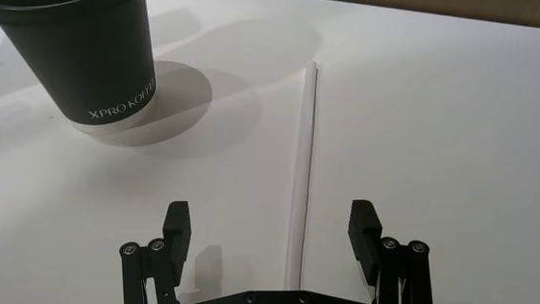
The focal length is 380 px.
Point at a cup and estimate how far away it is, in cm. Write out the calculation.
Location: (71, 26)
Edge pixels: (4, 31), (148, 23)
Apparent size = √((148 − 4)² + (31 − 23)²) = 144 px
Real size ≈ 7.3 cm
Depth = focal length × real size ÷ apparent size = 380 × 7.3 ÷ 144 = 19.3 cm
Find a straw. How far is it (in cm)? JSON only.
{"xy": [306, 152], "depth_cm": 23.5}
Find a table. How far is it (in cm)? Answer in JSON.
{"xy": [437, 76], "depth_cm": 28.0}
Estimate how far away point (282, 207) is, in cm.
20.9
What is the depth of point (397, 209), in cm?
20.7
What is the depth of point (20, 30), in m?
0.182
